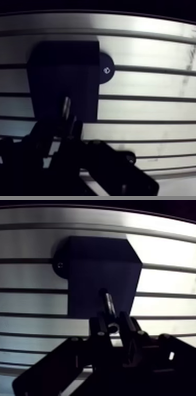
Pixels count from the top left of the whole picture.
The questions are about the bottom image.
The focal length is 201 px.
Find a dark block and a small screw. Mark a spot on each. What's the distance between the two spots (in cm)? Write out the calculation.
Dark block: pixel (91, 268), depth ≈ 19.4 cm
Small screw: pixel (60, 266), depth ≈ 25.6 cm
Offset in the image plane ≈ 3.8 cm
Depth offset = 25.6 − 19.4 = 6.2 cm
Straight-line distance = √(offset in the image plane² + depth offset²) = √(3.8² + 6.2²) = 7.3 cm
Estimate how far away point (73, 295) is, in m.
0.21
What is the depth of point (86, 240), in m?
0.23
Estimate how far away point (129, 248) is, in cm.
22.1
